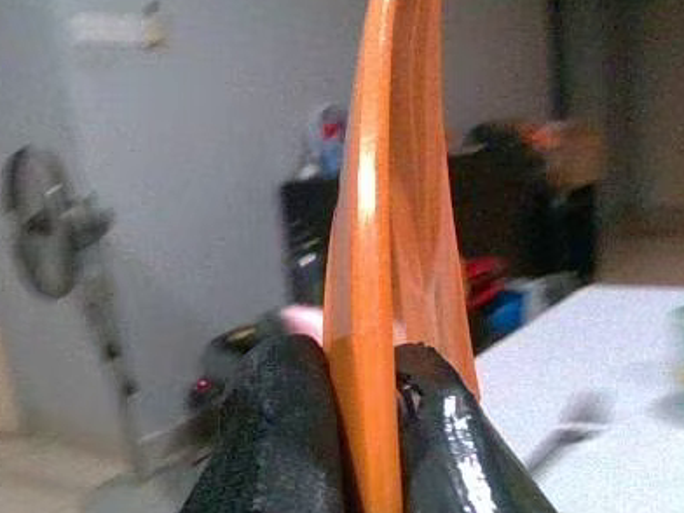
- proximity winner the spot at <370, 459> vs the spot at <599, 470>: The spot at <370, 459>.
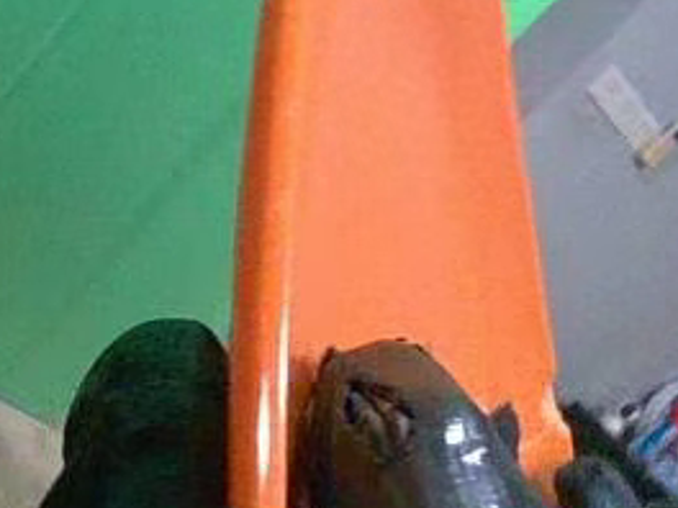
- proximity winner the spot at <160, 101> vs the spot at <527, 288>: The spot at <527, 288>.
